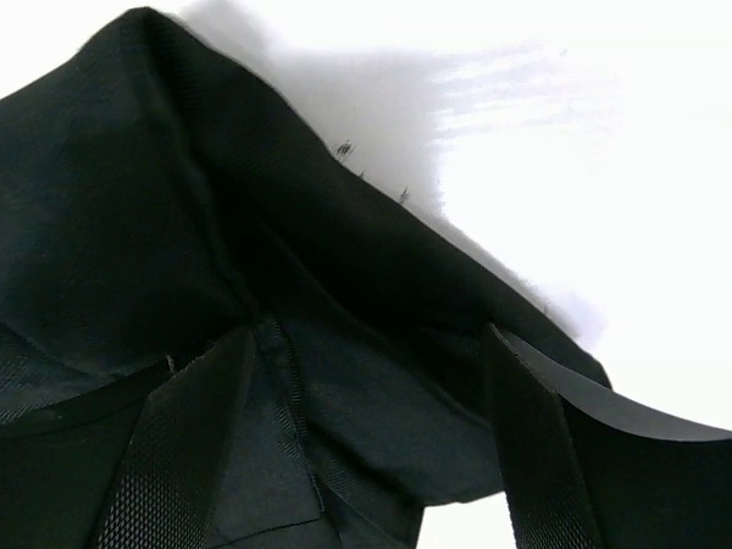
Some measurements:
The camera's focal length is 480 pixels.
The camera sees the spot at (211, 258) at a depth of 12.7cm.
The range from the camera to the spot at (189, 32) is 10.8cm.
The spot at (364, 104) has a depth from the camera of 12.8cm.
In camera coordinates, the spot at (375, 364) has a depth of 14.9cm.
Along the camera's viewing axis, the spot at (61, 95) is 10.7cm out.
In camera coordinates, the spot at (526, 393) has a depth of 10.3cm.
The vector from the spot at (375, 364) to the spot at (61, 95) has a length of 10.6cm.
